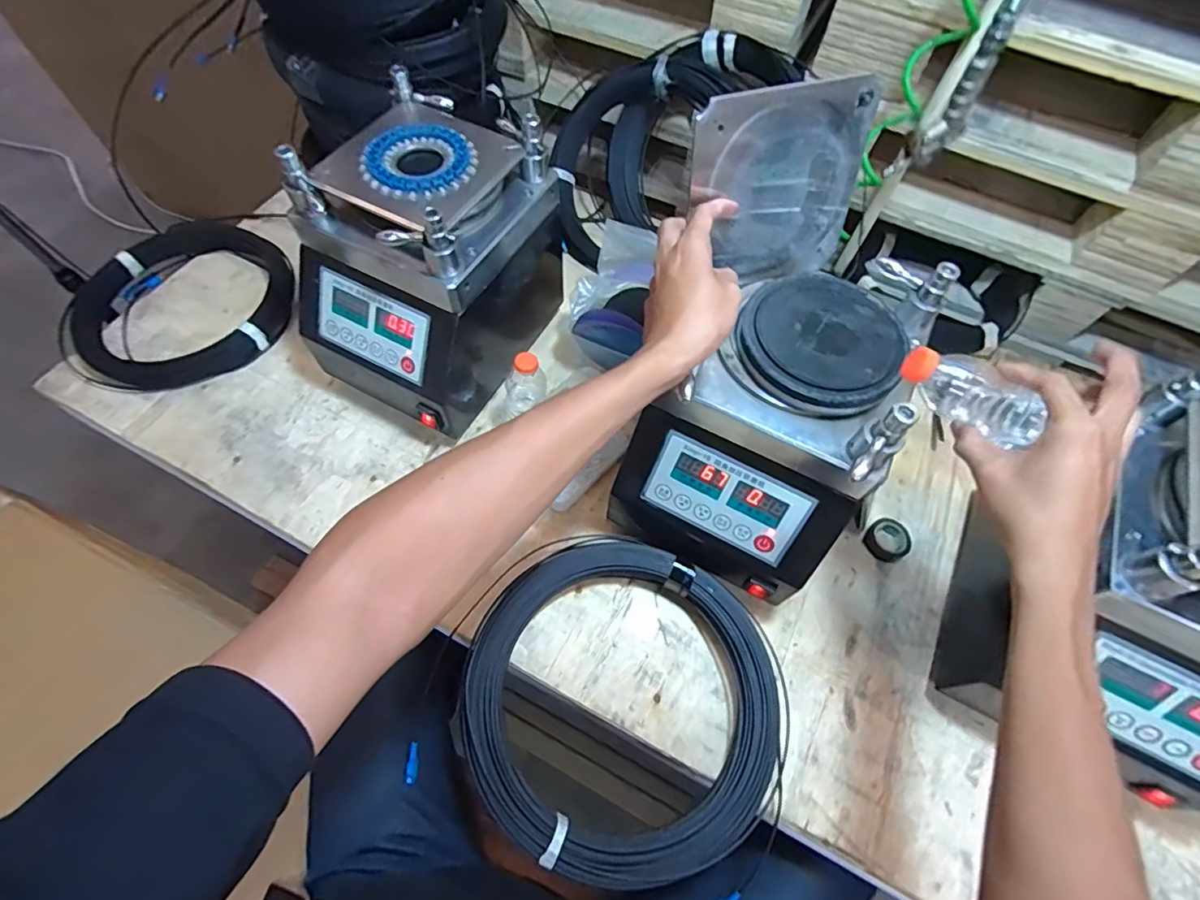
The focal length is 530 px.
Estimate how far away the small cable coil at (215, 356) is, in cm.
77.8
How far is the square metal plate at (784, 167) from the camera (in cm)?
48.6
